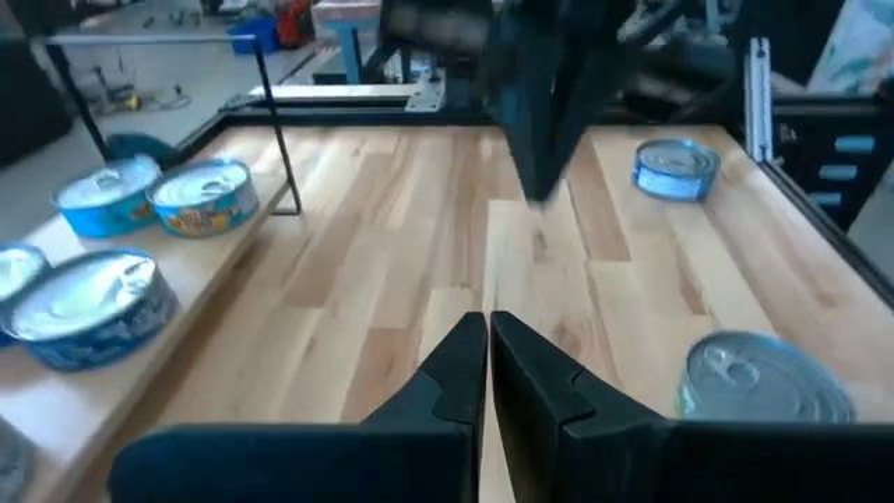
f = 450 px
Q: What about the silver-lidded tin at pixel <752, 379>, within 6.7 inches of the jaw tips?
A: no
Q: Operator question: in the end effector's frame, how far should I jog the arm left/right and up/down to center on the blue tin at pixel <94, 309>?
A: 9.1 inches to the left; 2.8 inches down
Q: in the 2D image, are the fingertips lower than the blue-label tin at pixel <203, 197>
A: yes
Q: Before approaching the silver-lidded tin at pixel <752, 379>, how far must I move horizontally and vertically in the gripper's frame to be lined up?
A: 6.7 inches to the right; 4.2 inches down
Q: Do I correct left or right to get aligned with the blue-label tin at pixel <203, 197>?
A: left
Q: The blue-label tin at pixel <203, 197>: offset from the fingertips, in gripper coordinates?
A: 8.6 inches to the left; 1.1 inches down; 10.8 inches forward
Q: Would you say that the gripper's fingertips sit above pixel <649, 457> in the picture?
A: yes
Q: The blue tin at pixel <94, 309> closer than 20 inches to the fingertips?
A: yes
